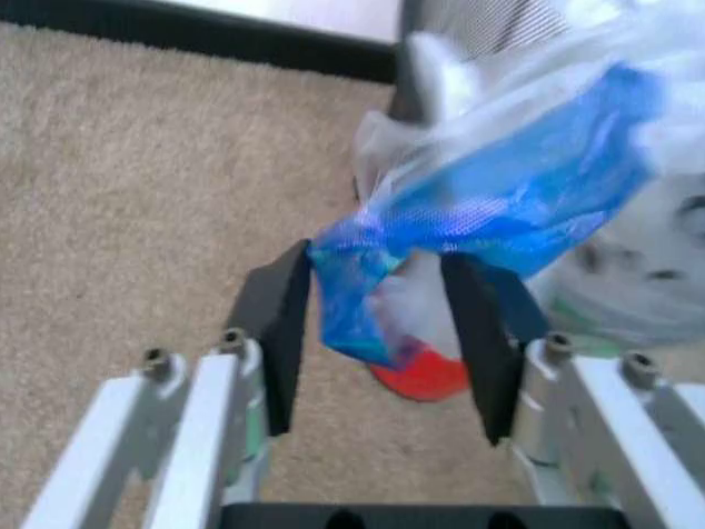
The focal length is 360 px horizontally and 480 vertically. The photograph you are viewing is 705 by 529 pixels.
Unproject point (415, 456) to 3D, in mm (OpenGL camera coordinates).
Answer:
(67, -154, -386)

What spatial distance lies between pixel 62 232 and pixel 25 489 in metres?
0.177

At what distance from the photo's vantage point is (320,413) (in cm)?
37.4

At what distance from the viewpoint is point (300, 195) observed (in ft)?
1.480

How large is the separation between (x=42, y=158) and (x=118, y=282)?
13.5cm

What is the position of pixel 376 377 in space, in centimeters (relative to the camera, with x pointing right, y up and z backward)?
(2.7, -9.4, -40.2)

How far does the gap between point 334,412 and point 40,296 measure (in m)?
0.294

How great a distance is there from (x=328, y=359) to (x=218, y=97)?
11.23 inches

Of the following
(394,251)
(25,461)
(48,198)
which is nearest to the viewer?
(394,251)

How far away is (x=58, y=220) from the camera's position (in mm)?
362

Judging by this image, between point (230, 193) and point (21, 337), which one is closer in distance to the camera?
point (21, 337)

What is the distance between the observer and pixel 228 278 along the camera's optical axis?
394mm

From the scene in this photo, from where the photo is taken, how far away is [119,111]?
0.416 m

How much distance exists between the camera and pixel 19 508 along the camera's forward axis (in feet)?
0.937

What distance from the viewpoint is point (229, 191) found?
0.425 meters

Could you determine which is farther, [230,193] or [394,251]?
[230,193]

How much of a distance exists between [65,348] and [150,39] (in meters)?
0.292

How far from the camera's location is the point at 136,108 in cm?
42.3

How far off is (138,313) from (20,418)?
0.107 metres

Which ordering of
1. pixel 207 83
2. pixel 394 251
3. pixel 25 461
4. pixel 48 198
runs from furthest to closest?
pixel 207 83, pixel 48 198, pixel 25 461, pixel 394 251

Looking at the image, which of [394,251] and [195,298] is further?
[195,298]

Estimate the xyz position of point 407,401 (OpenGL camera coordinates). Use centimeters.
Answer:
(6.1, -11.5, -40.3)

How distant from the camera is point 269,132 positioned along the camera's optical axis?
1.524 feet
